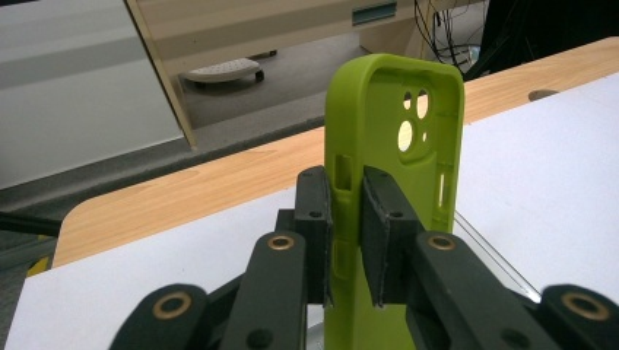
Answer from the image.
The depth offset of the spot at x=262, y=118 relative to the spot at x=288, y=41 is 0.2 metres.
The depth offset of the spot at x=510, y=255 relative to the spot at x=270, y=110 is -1.3 metres.
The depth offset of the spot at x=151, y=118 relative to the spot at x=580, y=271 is 1.0 metres.
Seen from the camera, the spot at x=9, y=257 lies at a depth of 1.1 metres.
